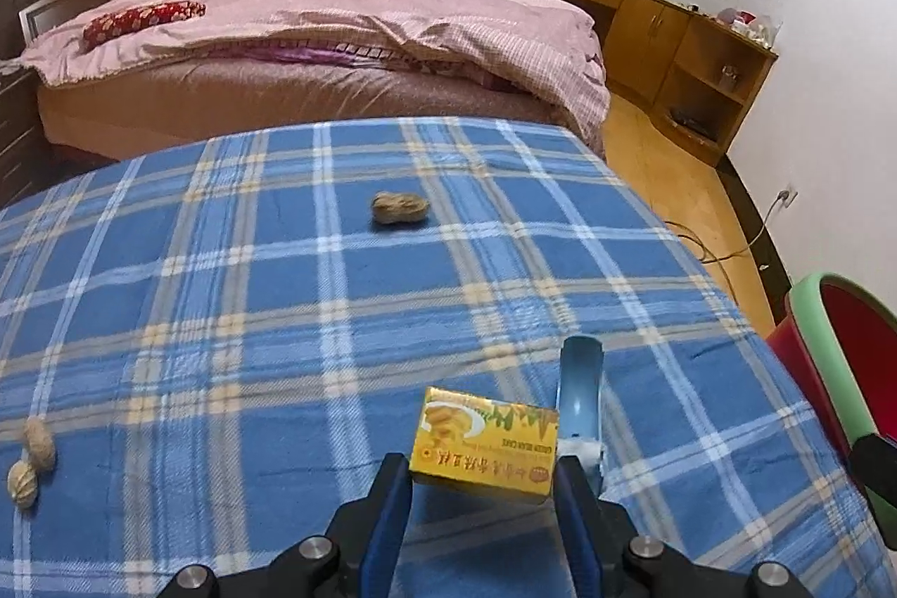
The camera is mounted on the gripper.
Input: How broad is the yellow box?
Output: 2.7 cm.
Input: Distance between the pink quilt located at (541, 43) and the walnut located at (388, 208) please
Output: 67.1 cm.
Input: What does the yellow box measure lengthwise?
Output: 4.0 cm.
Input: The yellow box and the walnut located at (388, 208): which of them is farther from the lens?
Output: The walnut.
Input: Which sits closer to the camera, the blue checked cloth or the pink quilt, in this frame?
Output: The blue checked cloth.
